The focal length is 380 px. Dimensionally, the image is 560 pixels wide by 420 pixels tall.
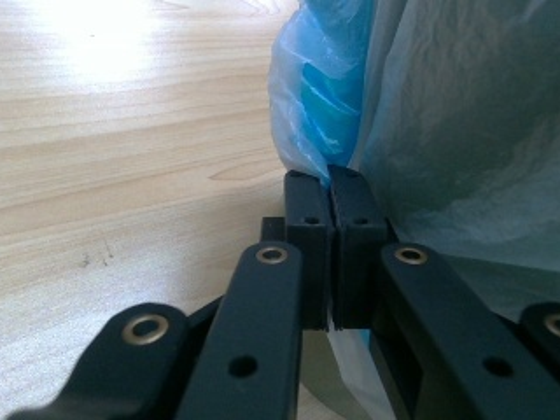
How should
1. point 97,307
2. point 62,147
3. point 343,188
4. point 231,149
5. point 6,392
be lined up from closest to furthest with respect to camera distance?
point 343,188, point 6,392, point 97,307, point 62,147, point 231,149

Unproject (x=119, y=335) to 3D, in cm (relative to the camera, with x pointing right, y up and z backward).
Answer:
(-2.5, -2.0, -6.2)

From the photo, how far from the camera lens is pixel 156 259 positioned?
201mm

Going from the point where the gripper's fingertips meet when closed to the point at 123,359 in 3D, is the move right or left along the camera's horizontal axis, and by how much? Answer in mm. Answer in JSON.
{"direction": "left", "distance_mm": 33}

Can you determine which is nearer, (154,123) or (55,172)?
(55,172)

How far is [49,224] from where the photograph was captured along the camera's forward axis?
0.628ft

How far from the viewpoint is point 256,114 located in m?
0.282

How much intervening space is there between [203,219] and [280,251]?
15.2 cm

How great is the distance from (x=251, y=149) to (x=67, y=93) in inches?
4.56

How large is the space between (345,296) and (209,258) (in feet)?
0.441

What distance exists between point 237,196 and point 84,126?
97mm

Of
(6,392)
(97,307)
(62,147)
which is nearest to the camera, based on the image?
(6,392)

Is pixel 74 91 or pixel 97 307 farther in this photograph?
pixel 74 91

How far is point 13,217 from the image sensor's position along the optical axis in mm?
188

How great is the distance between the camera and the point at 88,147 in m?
0.220

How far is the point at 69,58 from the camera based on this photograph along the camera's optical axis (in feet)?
0.811

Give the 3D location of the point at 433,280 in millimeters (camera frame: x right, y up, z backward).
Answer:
(28, -13, -68)

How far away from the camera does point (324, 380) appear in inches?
7.69

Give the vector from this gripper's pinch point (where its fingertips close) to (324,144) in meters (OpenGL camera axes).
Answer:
(0.006, 0.018, -0.025)

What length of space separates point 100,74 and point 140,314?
23.2 cm

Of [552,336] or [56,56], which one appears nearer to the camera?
[552,336]

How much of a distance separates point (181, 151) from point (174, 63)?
3.16 inches

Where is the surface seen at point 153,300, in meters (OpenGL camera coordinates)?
(-0.062, -0.045, -0.190)

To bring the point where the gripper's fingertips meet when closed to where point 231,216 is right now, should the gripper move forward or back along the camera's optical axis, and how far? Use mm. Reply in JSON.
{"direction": "forward", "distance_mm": 123}

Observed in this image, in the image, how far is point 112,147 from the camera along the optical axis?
225 millimetres

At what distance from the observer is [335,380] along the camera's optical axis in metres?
0.197

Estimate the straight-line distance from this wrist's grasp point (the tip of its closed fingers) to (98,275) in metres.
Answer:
0.131
